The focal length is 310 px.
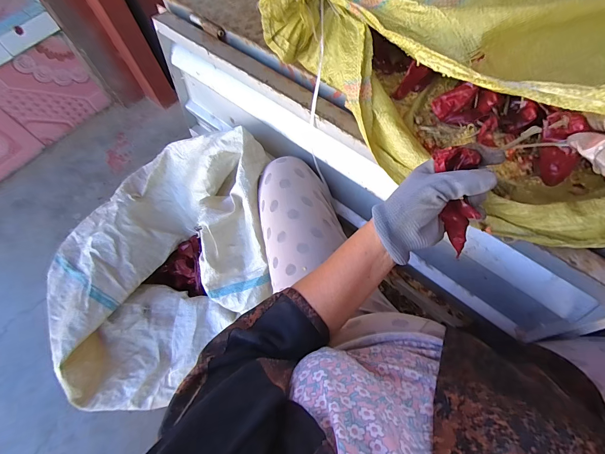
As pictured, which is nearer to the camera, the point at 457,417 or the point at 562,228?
the point at 457,417

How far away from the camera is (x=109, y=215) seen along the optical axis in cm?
90.5

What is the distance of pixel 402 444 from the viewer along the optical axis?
0.222 meters

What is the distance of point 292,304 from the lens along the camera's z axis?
1.112 feet

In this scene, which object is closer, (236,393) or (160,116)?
(236,393)

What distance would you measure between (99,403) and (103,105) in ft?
5.422

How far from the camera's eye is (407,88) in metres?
0.458

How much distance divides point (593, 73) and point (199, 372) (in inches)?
21.29

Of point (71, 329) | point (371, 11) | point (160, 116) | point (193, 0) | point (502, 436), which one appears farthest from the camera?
point (160, 116)

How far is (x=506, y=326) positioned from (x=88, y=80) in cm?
201.2

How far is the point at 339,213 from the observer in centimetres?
65.7

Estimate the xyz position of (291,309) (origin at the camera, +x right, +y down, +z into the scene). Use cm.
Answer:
(-1.2, 8.9, 33.7)

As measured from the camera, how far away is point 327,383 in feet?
0.832

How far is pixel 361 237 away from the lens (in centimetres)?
32.5

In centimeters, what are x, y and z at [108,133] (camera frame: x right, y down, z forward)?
(-109.5, -53.1, 176.1)

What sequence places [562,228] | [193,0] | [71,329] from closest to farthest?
[562,228]
[193,0]
[71,329]

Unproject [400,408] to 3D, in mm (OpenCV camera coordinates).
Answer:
(85, 158, 272)

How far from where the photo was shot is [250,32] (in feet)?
1.905

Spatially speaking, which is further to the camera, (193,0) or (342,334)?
(193,0)

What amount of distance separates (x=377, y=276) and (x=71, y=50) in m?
1.727

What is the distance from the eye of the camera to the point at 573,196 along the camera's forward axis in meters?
0.387

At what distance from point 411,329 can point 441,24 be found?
35.8 cm

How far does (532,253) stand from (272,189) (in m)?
0.395
